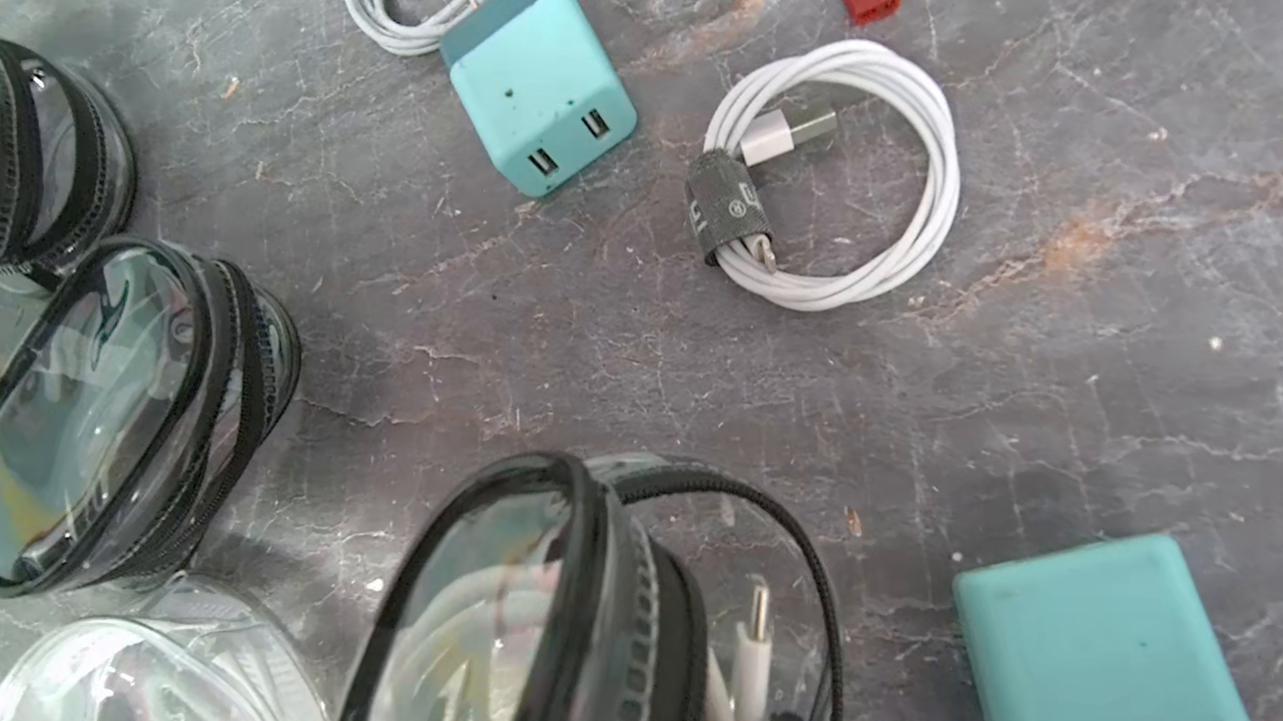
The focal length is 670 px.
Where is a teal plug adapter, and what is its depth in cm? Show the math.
Location: (533, 77)
Edge pixels: (469, 117), (600, 45)
Size in the image = √((600 - 469)² + (117 - 45)²) = 149 px
True size ≈ 4.1 cm
Distance = focal length · true size / size in the image = 670 · 4.1 / 149 = 18.4 cm
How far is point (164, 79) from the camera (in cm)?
26.5
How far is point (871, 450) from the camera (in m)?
0.166
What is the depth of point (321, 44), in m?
0.244
